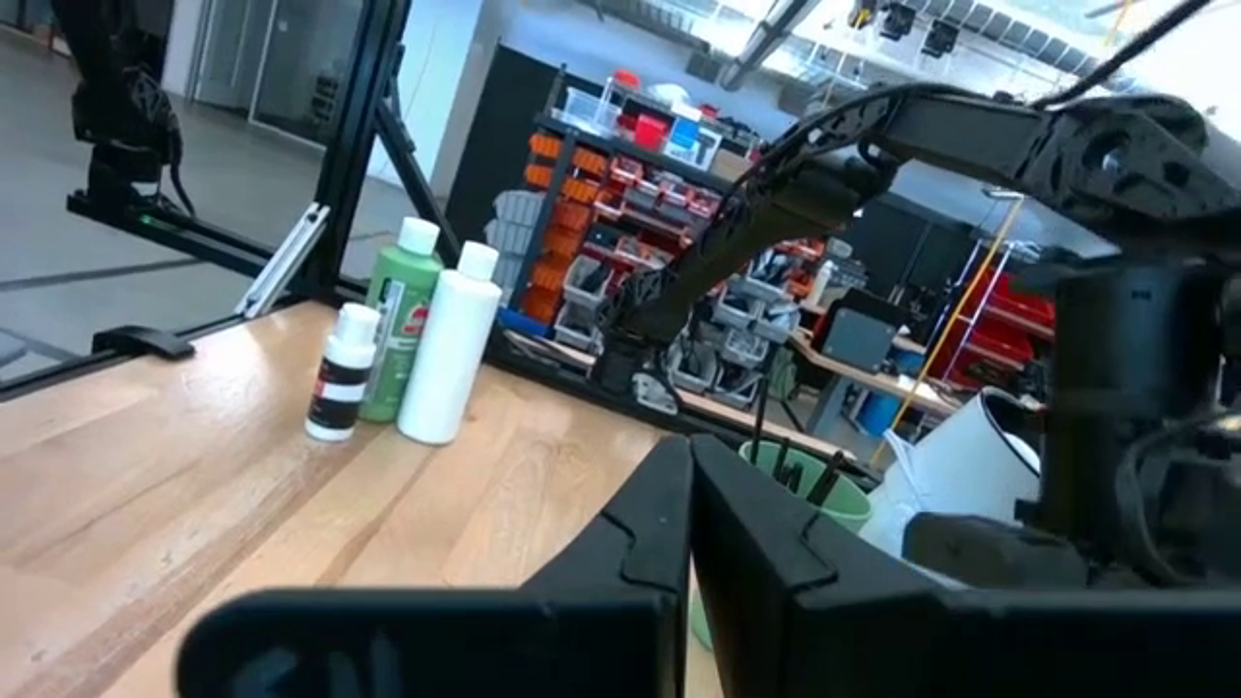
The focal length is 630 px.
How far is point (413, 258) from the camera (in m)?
0.473
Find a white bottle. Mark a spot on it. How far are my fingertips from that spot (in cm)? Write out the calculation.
Where the fingertips would meet: at (684, 460), depth ≈ 10.9 cm
White bottle: at (454, 332), depth ≈ 48.4 cm
Ahead = object depth − fingertip depth = 48.4 − 10.9 = 37.5 cm
Right of the fingertips ≈ -13.9 cm
Down from the fingertips ≈ -3.4 cm
Straight-line distance = √(ahead² + right² + down²) = √(37.5² + (-13.9)² + (-3.4)²) = 40.1 cm
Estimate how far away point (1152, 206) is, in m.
0.248
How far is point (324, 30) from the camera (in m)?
4.553
